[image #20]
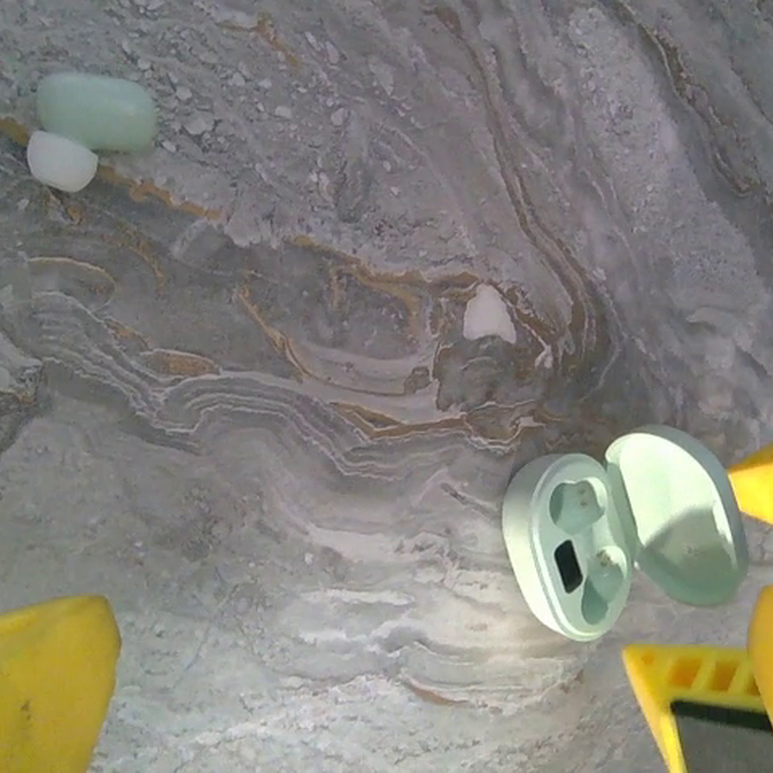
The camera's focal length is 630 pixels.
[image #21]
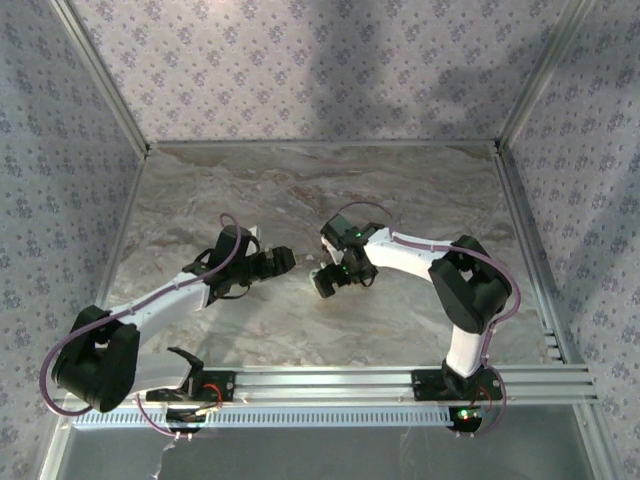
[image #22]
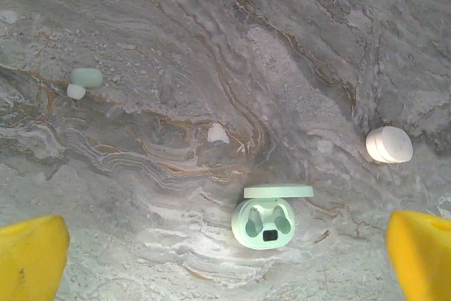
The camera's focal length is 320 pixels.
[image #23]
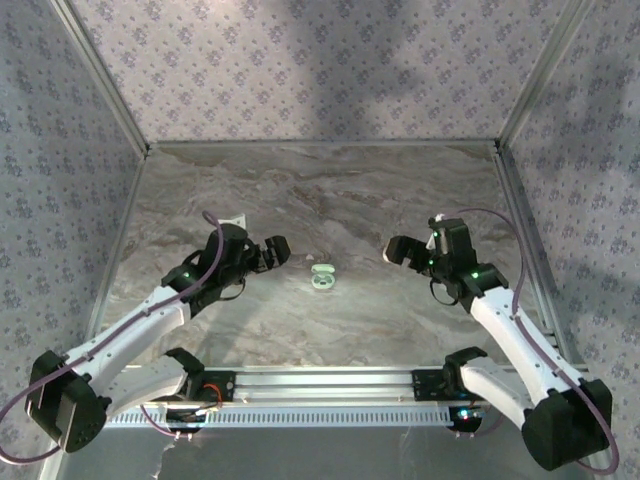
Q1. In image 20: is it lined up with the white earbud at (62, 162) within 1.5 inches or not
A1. no

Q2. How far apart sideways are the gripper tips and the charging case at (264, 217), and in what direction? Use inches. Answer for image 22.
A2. right by 1.3 inches

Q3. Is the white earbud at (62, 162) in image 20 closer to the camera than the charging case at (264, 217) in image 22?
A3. yes

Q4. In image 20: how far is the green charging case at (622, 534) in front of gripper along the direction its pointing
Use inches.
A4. about 3.8 inches

